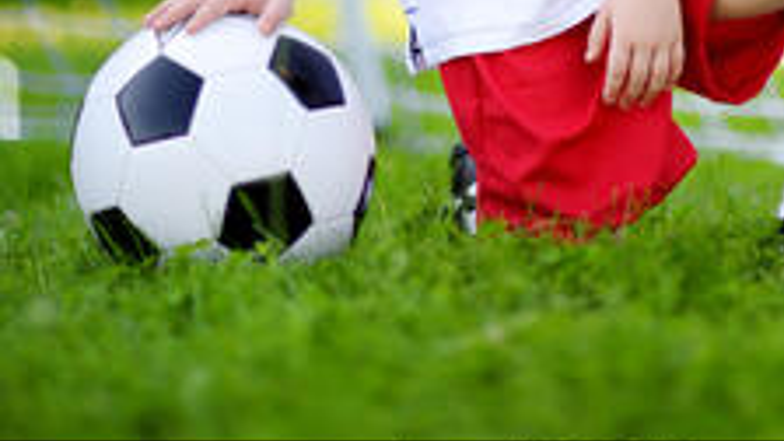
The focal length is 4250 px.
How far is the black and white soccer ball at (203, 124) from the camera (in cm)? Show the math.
Endpoints: (71, 140), (375, 138)
Physical size ≈ 21.3 cm
Size in the image = √((375 − 71)² + (140 − 138)²) = 304 px
Depth = focal length × physical size ÷ size in the image = 4250 × 21.3 ÷ 304 = 297.8 cm
